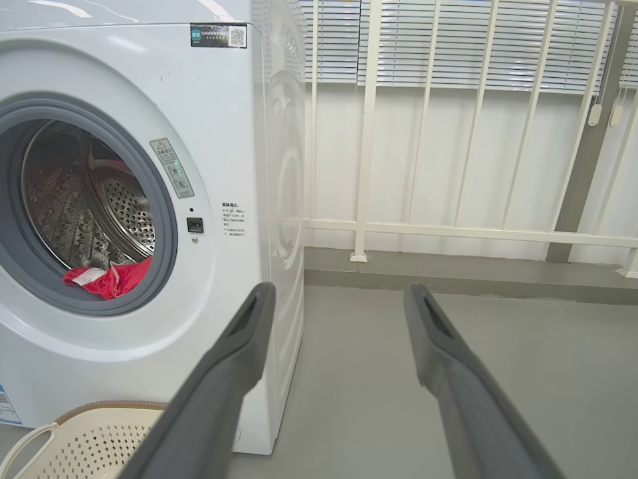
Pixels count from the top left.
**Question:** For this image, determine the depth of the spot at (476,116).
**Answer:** I'd estimate 1105 millimetres.

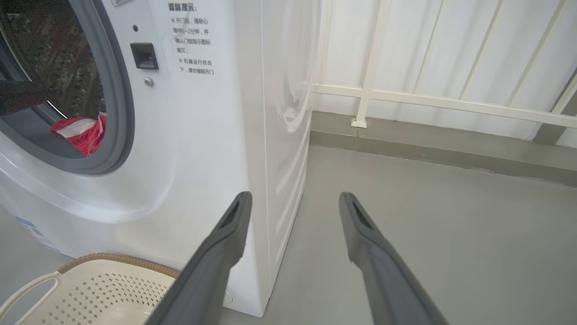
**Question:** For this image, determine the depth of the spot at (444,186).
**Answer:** I'd estimate 770 millimetres.

